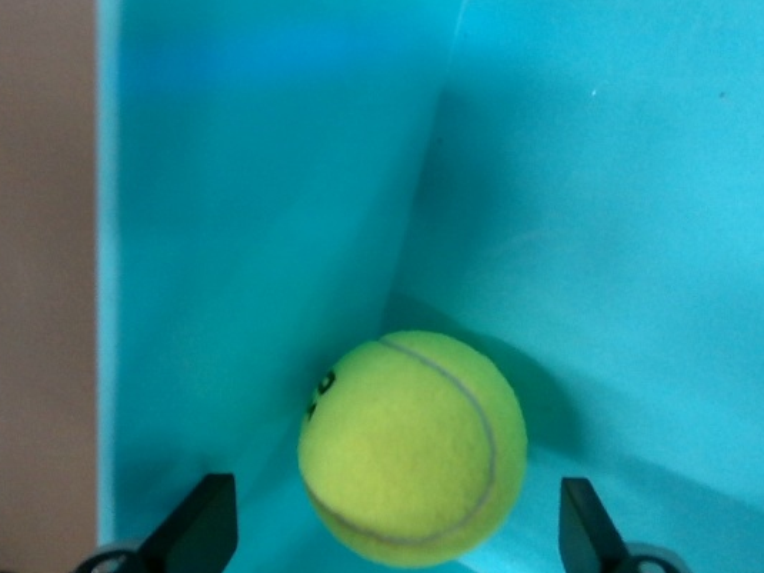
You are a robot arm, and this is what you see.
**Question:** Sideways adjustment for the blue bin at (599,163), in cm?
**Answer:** About 5.5 cm to the right, I think.

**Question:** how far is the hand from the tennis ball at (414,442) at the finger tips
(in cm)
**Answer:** Estimated at 2.5 cm.

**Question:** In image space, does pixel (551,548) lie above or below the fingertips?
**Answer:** Pixel (551,548) appears below the fingertips in the 2D image.

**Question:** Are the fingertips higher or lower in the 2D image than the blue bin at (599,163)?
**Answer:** The fingertips are lower in the 2D image.

